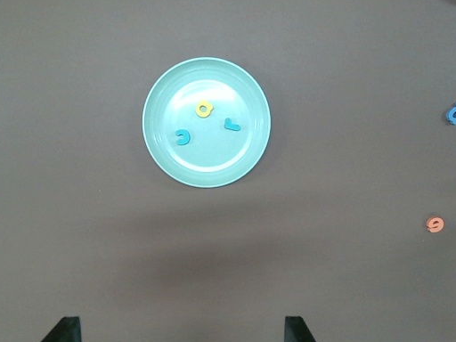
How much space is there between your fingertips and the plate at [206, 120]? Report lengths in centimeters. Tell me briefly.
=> The distance from the fingertips to the plate at [206, 120] is 42.4cm.
